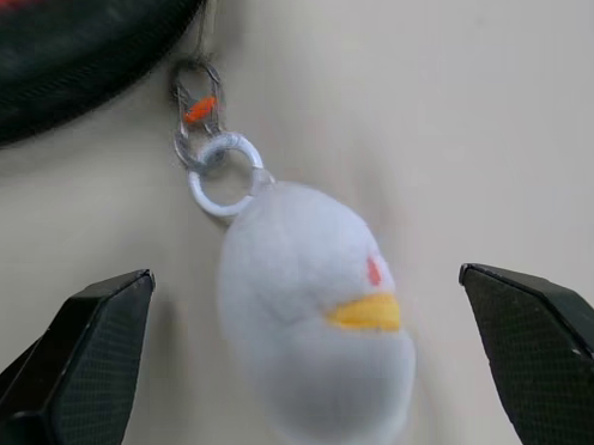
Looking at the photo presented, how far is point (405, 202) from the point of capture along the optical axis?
14.4cm

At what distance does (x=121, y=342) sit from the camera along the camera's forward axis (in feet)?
0.263

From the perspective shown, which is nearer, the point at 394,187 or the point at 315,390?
the point at 315,390

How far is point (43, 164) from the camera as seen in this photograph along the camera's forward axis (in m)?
0.107

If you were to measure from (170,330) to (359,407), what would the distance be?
45mm

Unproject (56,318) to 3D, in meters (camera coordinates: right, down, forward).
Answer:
(-0.037, 0.015, 0.070)

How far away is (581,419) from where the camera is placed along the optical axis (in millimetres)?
69

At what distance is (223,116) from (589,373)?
97mm

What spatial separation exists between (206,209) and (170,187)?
11mm

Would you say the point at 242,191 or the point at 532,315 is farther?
the point at 242,191

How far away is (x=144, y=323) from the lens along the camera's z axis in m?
0.091

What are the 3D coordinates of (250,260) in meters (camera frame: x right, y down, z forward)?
(-0.010, 0.008, 0.098)

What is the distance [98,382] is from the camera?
0.228 feet

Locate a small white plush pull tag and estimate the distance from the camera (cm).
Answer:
[319, 317], 9.3 cm

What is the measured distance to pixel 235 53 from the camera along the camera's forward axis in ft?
0.431

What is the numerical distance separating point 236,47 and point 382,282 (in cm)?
7.7

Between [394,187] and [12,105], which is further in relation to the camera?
[394,187]

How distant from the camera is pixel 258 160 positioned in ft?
0.408
